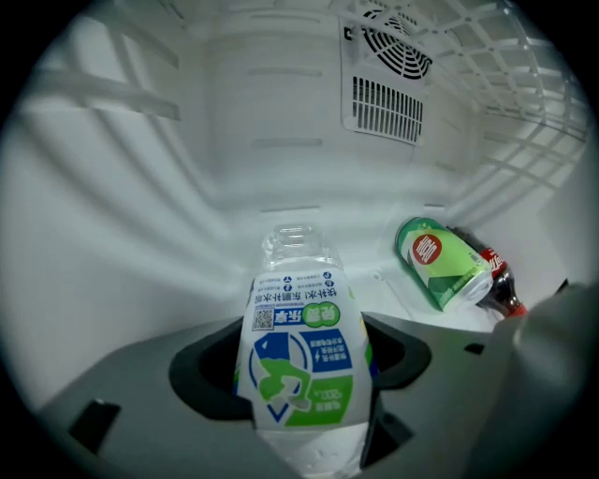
Operator: Let me check the distance from the fridge at <186, 140> to the spot at <345, 299>. In cm, please.
Robot: 14.8
Operator: How much distance separates the camera from the fridge at <186, 140>? In cm, please.
Robot: 6.6
Operator: Estimate, in the real 3D scene, the distance from the spot at <229, 294> to the spot at <193, 283>. In cm, please.
Robot: 5.5
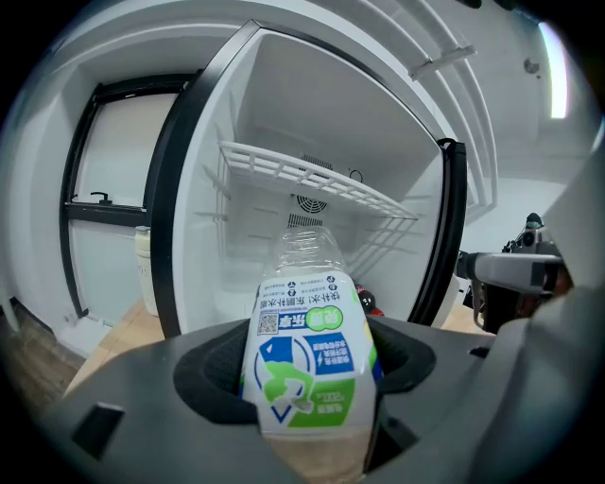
Operator: Let me check the distance from the bottle at <307, 364> to the spot at <233, 146>. In cm, please.
Robot: 18.5
Operator: How much distance separates the camera from the bottle at <307, 364>? In cm, please.
Robot: 5.9
Operator: Estimate, in the real 3D scene, the distance from the spot at <388, 188> to the spot at <363, 343>. In cm, please.
Robot: 37.4
